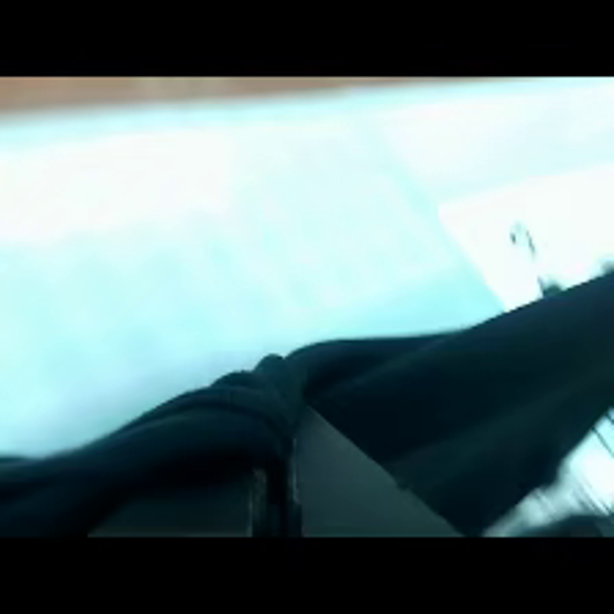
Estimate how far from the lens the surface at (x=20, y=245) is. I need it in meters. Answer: 0.686m
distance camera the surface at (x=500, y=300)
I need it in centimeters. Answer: 98.1cm
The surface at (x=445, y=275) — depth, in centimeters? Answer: 96.0cm
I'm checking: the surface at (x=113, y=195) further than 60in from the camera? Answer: Nope
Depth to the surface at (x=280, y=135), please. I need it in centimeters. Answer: 97.5cm
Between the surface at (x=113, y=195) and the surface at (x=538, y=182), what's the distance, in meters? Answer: 0.822m
